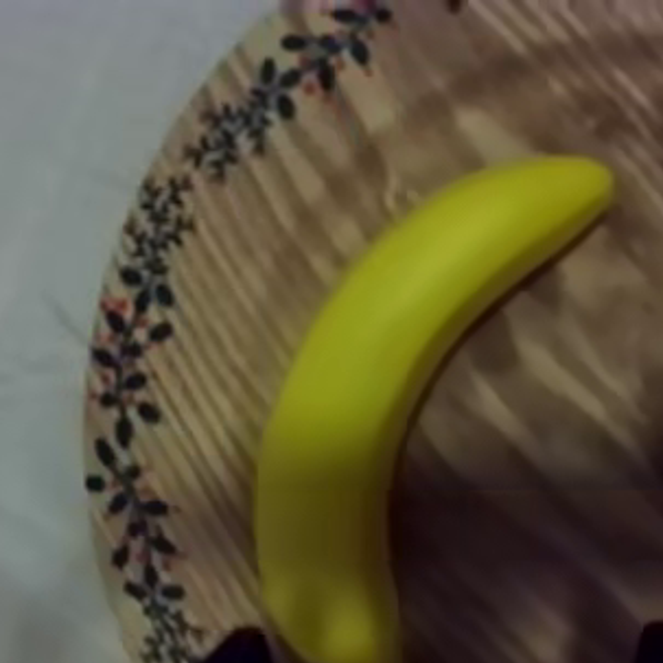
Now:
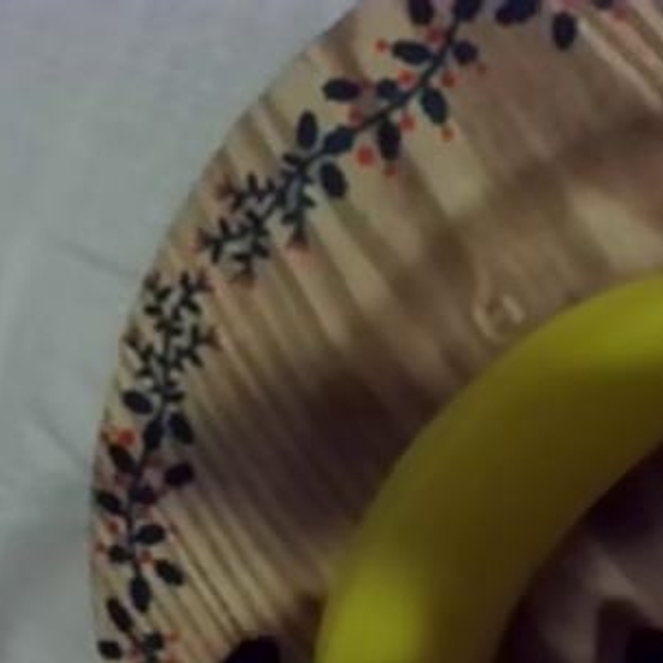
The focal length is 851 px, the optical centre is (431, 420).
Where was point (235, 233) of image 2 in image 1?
[212, 146]
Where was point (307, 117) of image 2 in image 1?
[268, 61]
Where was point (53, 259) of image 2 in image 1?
[67, 176]
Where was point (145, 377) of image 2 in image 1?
[138, 257]
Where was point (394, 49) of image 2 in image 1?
[332, 13]
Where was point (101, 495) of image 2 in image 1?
[97, 353]
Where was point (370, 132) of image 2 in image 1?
[314, 72]
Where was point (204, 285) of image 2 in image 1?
[188, 185]
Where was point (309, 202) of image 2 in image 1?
[268, 122]
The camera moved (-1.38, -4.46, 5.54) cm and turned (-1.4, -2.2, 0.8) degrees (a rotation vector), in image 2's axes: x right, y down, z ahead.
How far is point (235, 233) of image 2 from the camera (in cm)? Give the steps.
In image 1: (212, 146)
Lens distortion: too large to triangulate
Depth: about 18.6 cm
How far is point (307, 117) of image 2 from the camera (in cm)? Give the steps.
In image 1: (268, 61)
Lens distortion: too large to triangulate
Depth: about 17.9 cm
